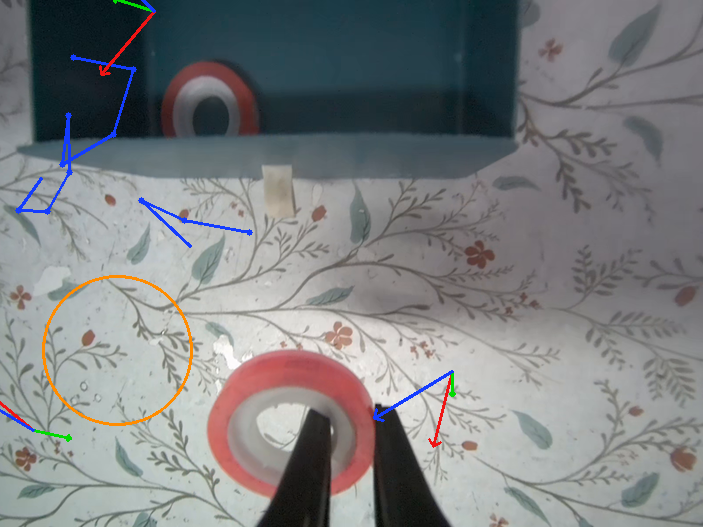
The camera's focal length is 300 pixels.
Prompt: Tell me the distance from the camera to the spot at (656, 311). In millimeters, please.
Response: around 154 mm

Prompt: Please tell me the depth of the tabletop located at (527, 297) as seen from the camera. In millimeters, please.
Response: around 161 mm

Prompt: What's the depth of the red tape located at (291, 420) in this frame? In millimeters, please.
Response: around 183 mm

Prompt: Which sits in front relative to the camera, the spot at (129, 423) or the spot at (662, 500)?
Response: the spot at (662, 500)

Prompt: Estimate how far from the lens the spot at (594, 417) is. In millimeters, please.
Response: around 162 mm

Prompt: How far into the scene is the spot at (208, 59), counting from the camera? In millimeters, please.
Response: around 171 mm

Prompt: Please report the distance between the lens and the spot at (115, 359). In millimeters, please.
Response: around 194 mm

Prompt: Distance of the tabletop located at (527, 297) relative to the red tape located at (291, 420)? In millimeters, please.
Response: around 152 mm

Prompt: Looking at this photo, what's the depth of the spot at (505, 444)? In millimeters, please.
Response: around 169 mm

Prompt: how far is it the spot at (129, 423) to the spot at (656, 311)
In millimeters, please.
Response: around 318 mm

